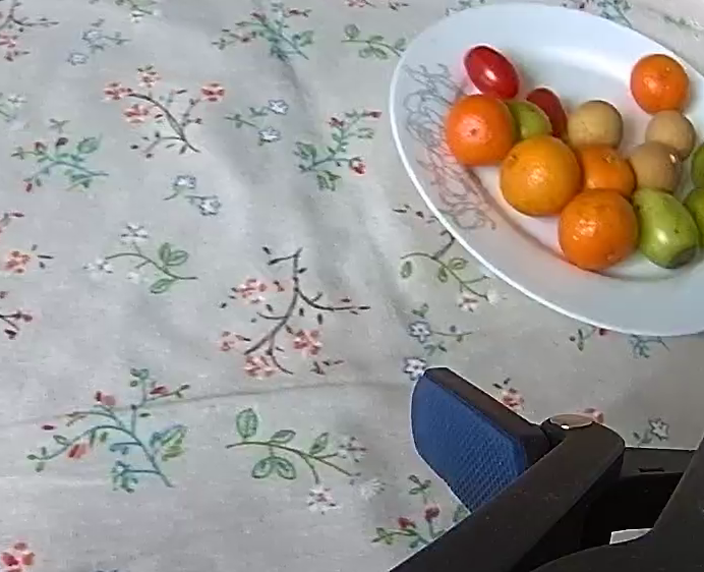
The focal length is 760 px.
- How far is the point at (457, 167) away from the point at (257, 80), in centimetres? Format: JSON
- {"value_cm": 10.2}
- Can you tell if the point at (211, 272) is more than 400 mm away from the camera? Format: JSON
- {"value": false}
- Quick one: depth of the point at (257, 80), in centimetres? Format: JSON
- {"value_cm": 34.3}
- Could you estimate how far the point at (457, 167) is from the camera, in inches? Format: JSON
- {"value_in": 12.6}
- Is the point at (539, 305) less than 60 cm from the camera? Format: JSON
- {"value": true}
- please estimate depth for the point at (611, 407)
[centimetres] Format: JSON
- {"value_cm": 27.9}
